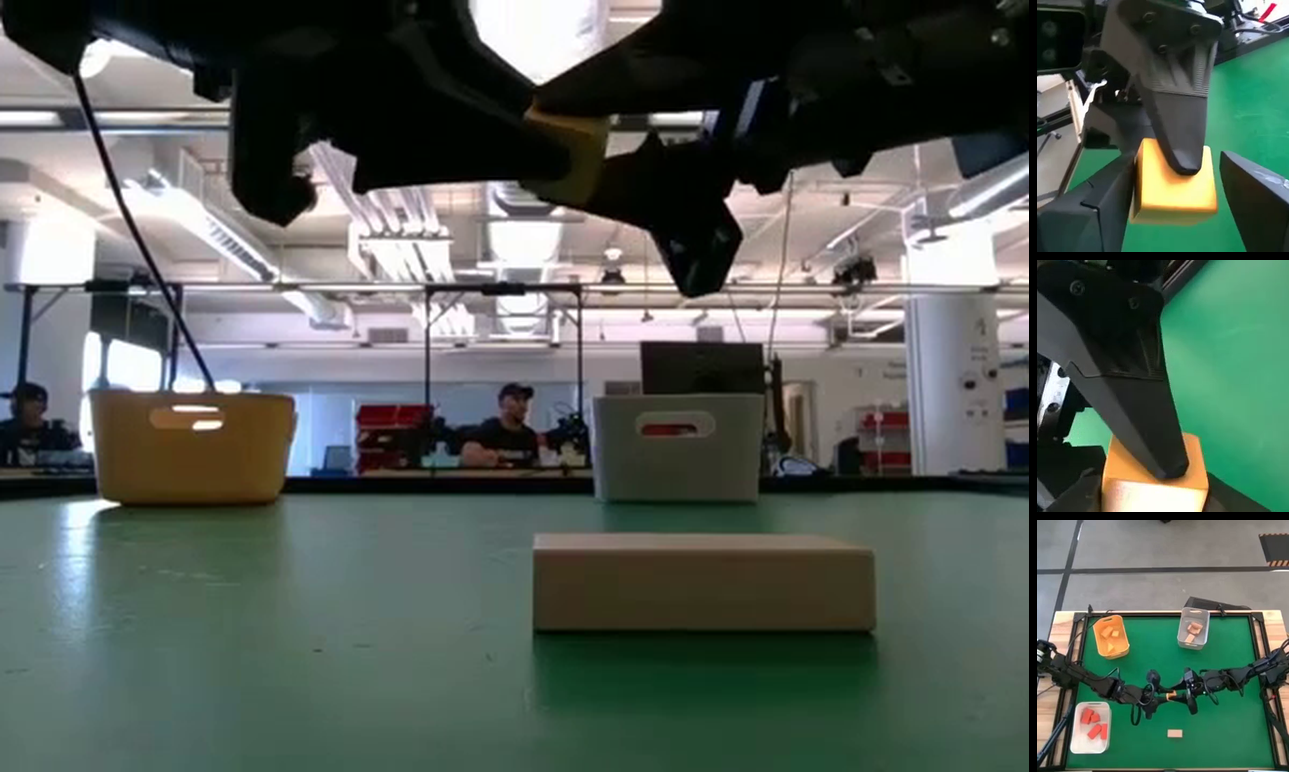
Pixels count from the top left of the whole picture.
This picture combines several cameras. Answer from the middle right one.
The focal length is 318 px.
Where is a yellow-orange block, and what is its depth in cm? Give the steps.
Position in the image: (1152, 510)
Opposite edges: (1101, 492), (1205, 497)
Span in the image = √((1205 − 1101)² + (497 − 492)²) = 104 px
Real span ≈ 3.0 cm
Depth = focal length × real span / span in the image = 318 × 3.0 / 104 = 9.2 cm
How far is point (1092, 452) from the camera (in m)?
0.170
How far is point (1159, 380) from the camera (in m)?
0.111
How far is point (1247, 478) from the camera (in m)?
0.254
